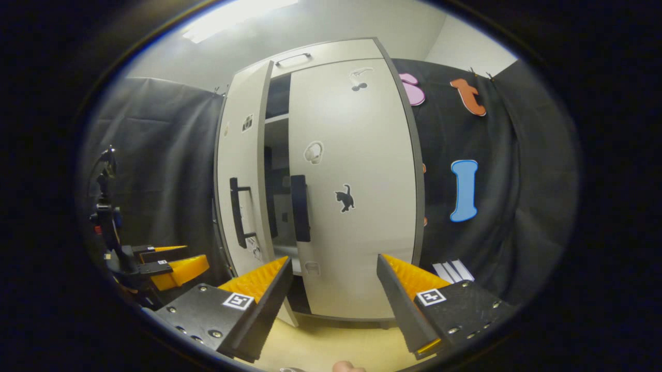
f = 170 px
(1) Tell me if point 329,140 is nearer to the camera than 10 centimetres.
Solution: No
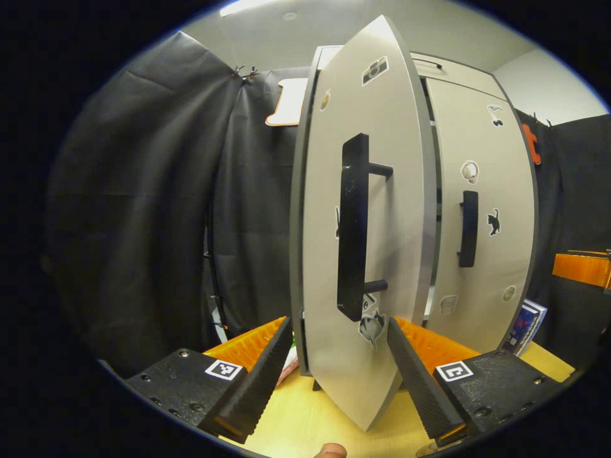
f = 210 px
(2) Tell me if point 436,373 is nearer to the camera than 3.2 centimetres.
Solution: No
